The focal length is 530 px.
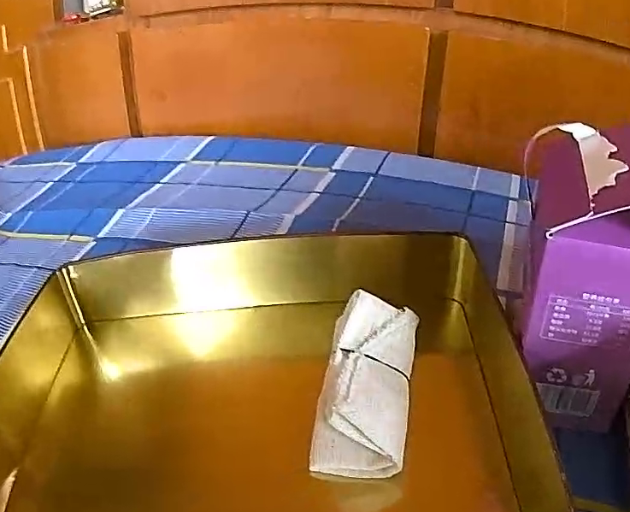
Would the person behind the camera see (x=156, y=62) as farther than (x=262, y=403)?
Yes

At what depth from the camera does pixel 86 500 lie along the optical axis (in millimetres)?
235

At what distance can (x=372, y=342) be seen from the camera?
28.3 cm

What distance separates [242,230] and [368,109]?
0.225 m

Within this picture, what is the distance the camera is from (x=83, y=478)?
247 millimetres

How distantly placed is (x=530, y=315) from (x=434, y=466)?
8.7 centimetres

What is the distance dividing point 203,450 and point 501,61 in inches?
17.48

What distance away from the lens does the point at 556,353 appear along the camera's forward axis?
8.60 inches

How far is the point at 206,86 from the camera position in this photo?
2.020ft

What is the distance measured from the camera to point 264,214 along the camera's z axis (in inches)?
17.69

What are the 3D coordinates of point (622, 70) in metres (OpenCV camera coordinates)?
(0.283, -0.203, 0.435)

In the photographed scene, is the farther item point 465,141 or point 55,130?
point 55,130

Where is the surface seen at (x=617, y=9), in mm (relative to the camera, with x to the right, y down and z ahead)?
(264, -258, 408)

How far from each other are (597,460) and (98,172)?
1.908ft

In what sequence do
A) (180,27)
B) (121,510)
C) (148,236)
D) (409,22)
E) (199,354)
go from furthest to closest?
(180,27), (409,22), (148,236), (199,354), (121,510)

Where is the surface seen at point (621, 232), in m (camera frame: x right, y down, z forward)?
(0.120, -0.015, 0.186)

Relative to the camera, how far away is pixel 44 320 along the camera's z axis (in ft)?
1.015

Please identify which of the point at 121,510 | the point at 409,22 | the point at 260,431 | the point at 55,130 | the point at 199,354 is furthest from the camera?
the point at 55,130

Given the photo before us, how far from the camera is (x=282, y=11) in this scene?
21.09 inches

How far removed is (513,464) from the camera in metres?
0.219

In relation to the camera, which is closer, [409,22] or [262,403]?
[262,403]

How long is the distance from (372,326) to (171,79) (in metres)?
0.482

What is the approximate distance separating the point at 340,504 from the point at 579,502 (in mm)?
116
